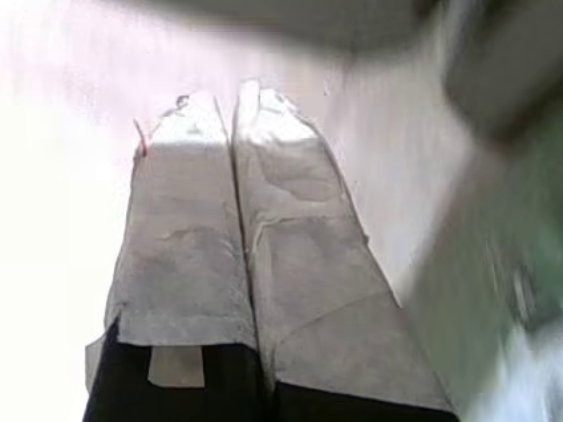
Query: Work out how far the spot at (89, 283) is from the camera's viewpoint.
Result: Somewhere near 68.1 cm.
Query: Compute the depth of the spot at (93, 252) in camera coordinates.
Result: Roughly 68.9 cm from the viewpoint.
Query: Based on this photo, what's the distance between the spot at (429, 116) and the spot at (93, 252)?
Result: About 31.6 cm, straight-line.
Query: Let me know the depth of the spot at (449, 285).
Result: Somewhere near 72.4 cm.
